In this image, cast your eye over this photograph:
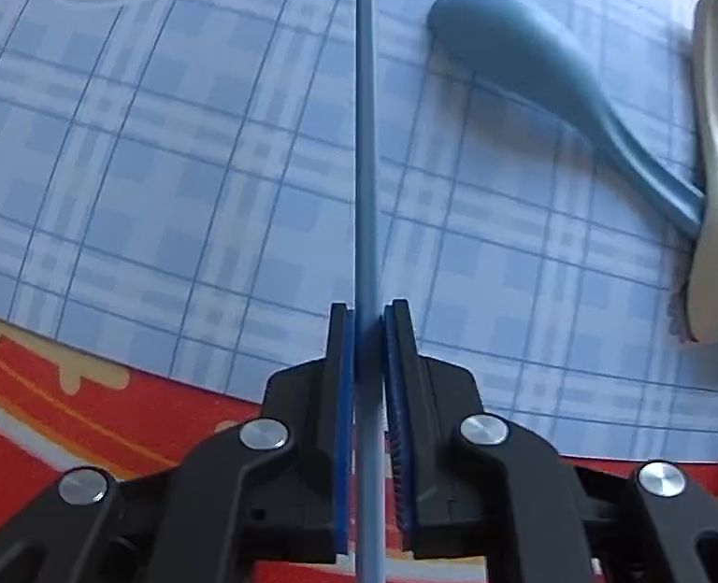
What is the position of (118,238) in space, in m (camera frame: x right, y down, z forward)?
(-0.067, -0.013, 0.150)

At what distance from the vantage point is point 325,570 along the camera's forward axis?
158mm

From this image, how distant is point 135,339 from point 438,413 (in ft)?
0.310

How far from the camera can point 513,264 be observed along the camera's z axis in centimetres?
17.6

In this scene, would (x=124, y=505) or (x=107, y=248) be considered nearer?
(x=124, y=505)

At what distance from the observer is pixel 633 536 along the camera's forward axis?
68mm

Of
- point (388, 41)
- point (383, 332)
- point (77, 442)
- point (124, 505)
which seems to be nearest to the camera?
point (124, 505)

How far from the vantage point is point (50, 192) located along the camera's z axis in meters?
0.146

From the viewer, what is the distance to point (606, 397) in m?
0.180

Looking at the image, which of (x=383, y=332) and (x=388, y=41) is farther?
(x=388, y=41)

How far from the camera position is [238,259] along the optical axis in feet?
0.516

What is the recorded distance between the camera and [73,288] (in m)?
0.146

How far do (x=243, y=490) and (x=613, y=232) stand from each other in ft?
0.520

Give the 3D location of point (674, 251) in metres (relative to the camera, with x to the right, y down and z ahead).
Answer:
(0.117, -0.010, 0.191)

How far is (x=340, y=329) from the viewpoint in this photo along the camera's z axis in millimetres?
114

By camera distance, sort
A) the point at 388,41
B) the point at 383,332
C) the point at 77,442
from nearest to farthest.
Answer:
the point at 383,332, the point at 77,442, the point at 388,41

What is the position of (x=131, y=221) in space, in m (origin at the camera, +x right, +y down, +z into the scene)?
(-0.063, -0.018, 0.151)

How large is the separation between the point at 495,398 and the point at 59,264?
133mm

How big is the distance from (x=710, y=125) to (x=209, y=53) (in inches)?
7.70

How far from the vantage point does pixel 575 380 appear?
0.584ft

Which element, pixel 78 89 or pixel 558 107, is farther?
pixel 558 107

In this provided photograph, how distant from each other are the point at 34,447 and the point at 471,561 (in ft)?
0.439

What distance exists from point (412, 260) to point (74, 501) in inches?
4.74
